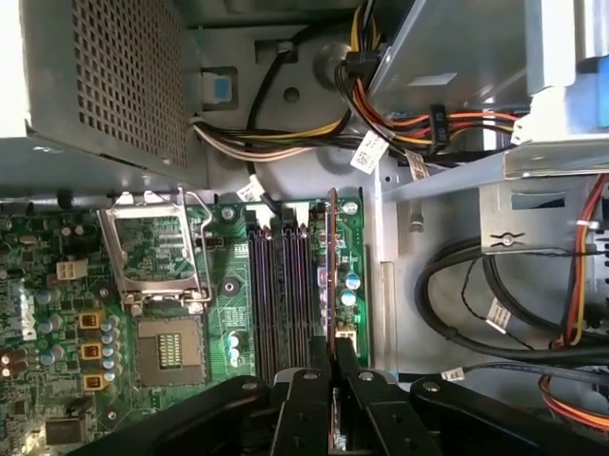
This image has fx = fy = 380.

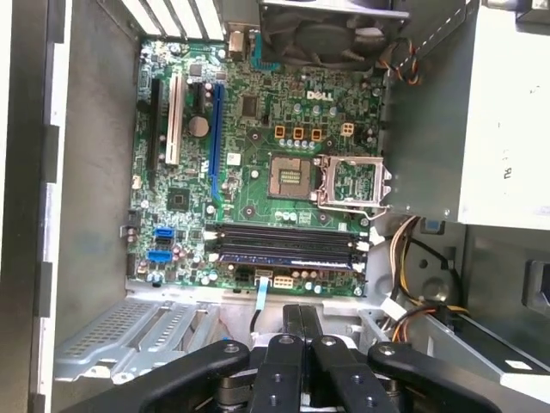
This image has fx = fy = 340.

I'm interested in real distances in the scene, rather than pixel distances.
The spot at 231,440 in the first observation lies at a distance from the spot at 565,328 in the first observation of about 17.2 centimeters.
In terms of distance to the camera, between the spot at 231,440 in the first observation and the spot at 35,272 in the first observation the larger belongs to the spot at 35,272 in the first observation.
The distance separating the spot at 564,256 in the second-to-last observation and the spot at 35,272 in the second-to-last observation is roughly 28.7 centimeters.
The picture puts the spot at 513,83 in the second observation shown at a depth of 20.3 centimeters.
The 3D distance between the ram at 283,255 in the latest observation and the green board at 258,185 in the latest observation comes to 7.4 centimeters.
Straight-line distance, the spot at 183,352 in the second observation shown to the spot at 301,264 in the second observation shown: 13.2 centimeters.
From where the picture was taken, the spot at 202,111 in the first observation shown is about 22.5 centimeters away.
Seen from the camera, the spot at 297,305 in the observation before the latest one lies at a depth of 21.7 centimeters.
